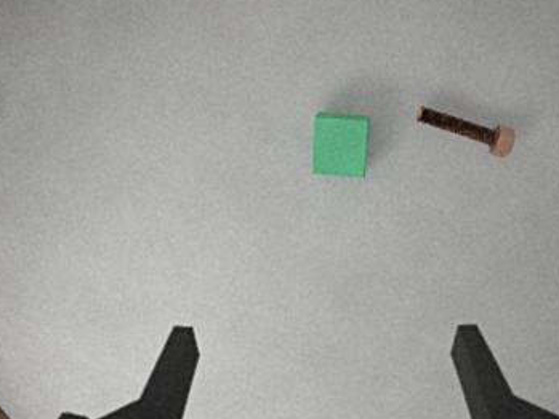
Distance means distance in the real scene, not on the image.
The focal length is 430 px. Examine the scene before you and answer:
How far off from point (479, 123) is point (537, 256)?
9.7 centimetres

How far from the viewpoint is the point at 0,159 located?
30.6 cm

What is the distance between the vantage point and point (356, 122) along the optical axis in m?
0.220

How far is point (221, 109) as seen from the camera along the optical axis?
0.837ft

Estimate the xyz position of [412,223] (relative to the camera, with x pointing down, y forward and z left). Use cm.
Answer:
(0.8, 25.2, -8.1)

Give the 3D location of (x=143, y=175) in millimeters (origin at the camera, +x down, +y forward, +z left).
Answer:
(-24, 281, 93)

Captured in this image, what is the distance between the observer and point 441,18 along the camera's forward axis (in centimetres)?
21.0

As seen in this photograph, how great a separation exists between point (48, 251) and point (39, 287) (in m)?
0.044

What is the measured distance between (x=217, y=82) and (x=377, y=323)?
19.0 cm

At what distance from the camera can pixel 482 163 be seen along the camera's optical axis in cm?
23.0

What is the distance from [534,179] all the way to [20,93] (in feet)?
1.203

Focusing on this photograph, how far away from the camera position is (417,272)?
0.858ft

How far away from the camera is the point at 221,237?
0.283 m

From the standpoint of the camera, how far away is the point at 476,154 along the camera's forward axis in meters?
0.230
